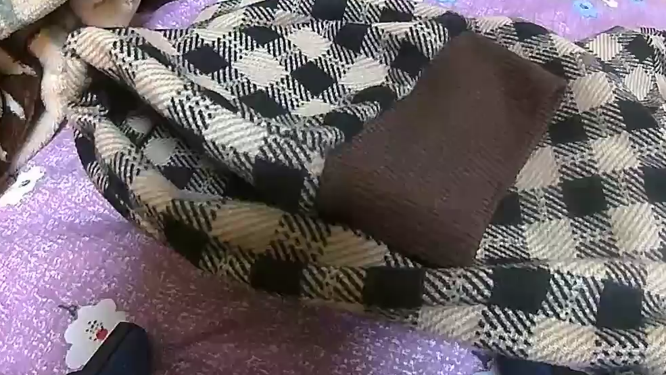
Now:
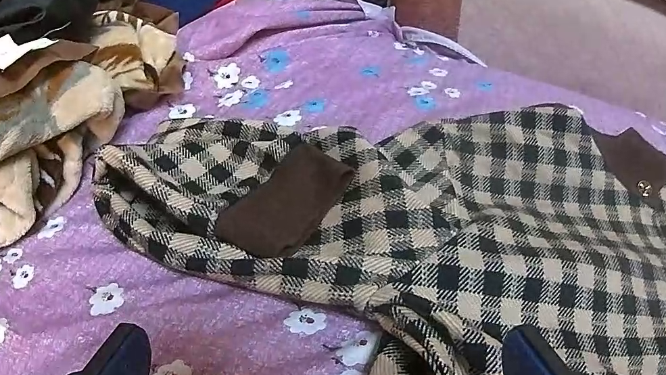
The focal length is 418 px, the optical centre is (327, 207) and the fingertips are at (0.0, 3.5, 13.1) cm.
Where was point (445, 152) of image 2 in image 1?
[656, 77]
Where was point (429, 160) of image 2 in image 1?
[637, 85]
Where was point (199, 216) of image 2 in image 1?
[282, 165]
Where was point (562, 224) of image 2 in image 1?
out of view
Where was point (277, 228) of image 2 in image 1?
[450, 194]
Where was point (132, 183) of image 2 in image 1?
[137, 97]
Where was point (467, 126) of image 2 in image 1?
out of view
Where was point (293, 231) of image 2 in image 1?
[479, 202]
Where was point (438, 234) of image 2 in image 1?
out of view
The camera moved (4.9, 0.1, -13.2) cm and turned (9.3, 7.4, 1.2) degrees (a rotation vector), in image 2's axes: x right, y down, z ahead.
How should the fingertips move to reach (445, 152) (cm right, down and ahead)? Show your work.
Same point in image 1: (656, 77)
Lens distortion: too large to triangulate
Depth by eye: about 31.2 cm
Right of the camera: about 9.2 cm
Down from the camera: about -4.2 cm
From the fingertips = (right, down, depth) - fingertips = (9.2, -4.2, 31.2) - (0.0, 3.5, 13.1) = (9.2, -7.7, 18.1) cm
Between the fingers? no
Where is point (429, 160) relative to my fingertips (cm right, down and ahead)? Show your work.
Same point in image 1: (637, 85)
Lens distortion: too large to triangulate
Depth by eye: about 31.1 cm
Right of the camera: about 7.8 cm
Down from the camera: about -3.6 cm
From the fingertips = (right, down, depth) - fingertips = (7.8, -3.6, 31.1) - (0.0, 3.5, 13.1) = (7.8, -7.1, 18.0) cm
Between the fingers? no
